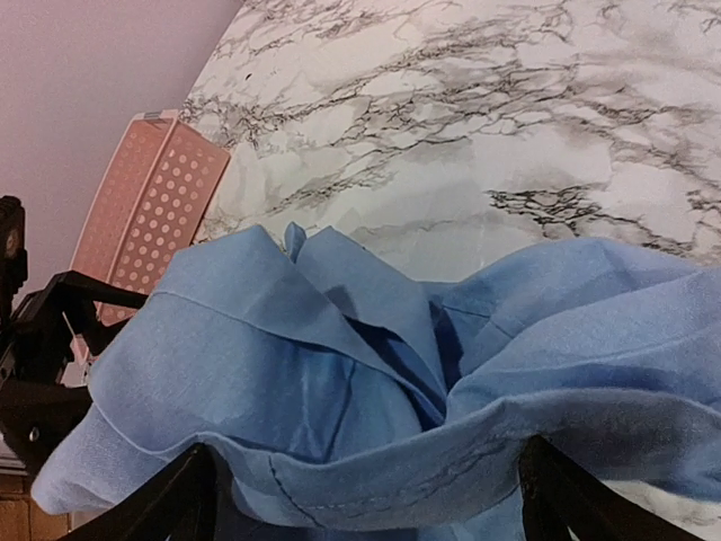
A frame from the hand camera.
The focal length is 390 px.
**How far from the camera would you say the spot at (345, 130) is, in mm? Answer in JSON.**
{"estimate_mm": 311}

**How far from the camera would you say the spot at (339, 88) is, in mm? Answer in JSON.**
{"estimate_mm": 332}

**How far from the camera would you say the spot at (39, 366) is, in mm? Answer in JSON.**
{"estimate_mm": 175}

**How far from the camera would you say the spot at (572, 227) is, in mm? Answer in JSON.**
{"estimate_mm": 190}

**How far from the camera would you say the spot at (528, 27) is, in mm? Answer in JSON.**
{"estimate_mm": 234}

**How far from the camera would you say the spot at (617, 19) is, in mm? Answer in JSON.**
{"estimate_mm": 193}

